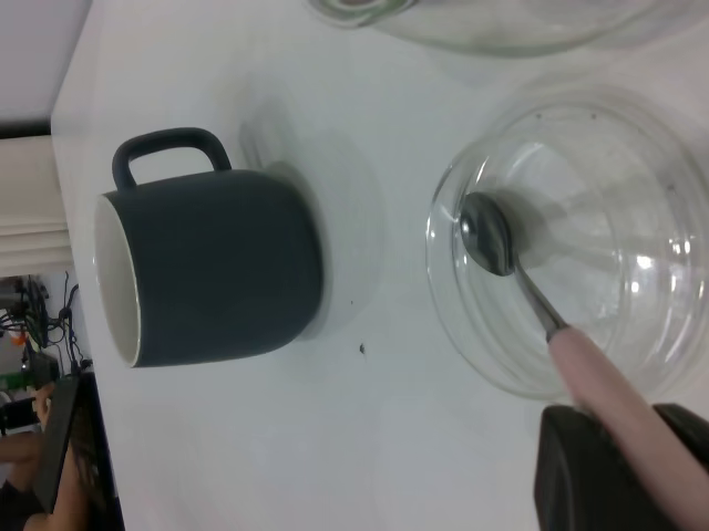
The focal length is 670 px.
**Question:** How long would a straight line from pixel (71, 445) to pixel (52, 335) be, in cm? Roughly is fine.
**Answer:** 39 cm

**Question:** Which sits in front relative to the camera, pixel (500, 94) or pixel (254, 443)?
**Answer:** Pixel (500, 94)

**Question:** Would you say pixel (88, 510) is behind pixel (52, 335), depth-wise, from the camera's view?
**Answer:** Nope

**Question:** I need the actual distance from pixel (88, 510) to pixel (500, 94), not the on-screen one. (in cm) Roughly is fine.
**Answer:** 147 cm

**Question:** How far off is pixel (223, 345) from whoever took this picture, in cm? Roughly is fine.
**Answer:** 31 cm

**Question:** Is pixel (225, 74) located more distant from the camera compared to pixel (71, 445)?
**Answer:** Nope

